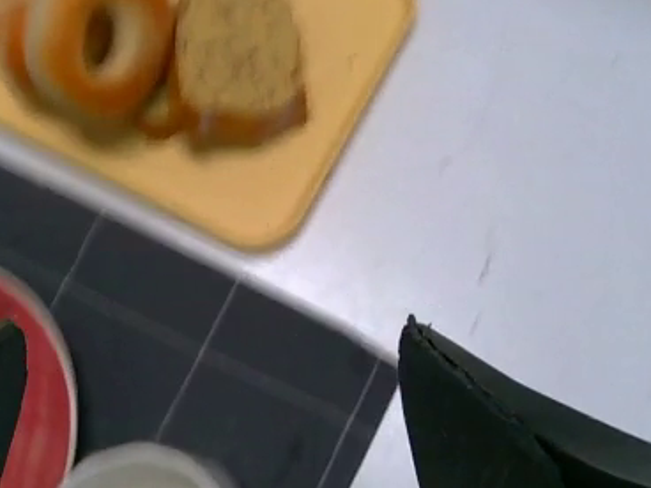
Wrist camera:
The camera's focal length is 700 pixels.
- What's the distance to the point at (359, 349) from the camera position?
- 40.3 centimeters
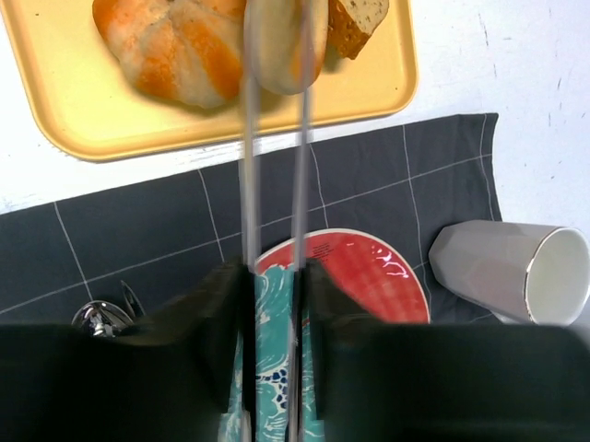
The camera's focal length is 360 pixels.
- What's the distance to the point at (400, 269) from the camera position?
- 32.8 centimeters
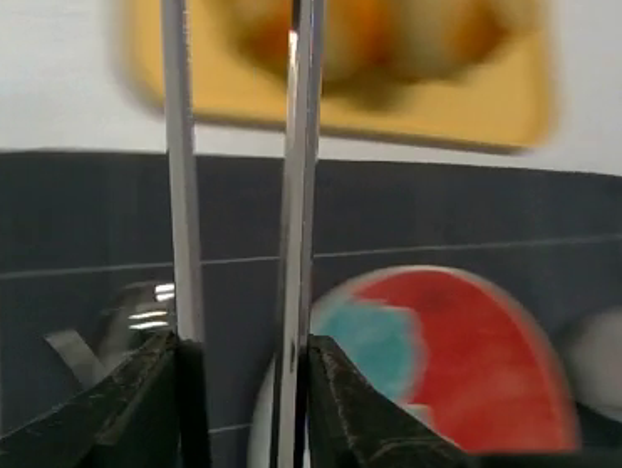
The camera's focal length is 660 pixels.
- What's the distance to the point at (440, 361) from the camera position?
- 40.0 centimeters
